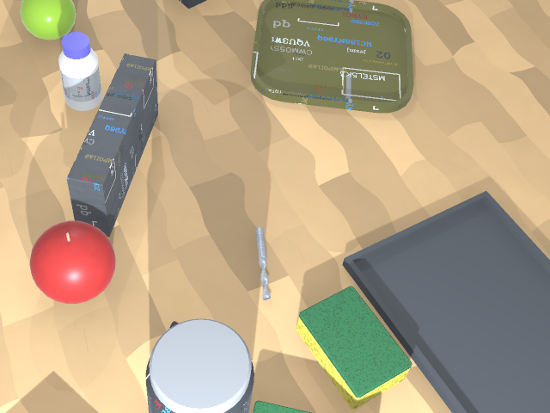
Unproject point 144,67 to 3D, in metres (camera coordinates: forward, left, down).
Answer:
(0.849, 0.140, -0.149)

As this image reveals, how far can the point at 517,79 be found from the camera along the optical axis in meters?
1.020

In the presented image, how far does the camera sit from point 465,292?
81.2 cm

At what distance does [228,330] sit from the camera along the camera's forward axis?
609mm

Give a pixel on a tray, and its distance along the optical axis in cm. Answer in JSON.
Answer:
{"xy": [333, 54], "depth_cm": 101.2}

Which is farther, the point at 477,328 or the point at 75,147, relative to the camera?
the point at 75,147

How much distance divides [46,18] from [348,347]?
533mm

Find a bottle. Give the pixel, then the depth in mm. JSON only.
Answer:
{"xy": [80, 72], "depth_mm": 872}

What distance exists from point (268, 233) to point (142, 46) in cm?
32.1

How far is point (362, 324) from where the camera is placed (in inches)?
29.31

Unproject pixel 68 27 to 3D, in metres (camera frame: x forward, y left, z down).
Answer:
(0.964, 0.252, -0.218)

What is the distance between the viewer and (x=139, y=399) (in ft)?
2.345

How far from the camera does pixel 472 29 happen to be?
1.072 metres

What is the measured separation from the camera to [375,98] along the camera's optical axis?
97.1cm

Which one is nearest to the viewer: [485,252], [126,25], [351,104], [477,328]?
[477,328]

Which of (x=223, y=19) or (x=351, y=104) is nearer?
(x=351, y=104)

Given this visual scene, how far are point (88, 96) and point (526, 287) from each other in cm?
52.5

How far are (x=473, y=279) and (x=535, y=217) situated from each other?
0.122 metres

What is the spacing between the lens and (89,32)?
1.001m
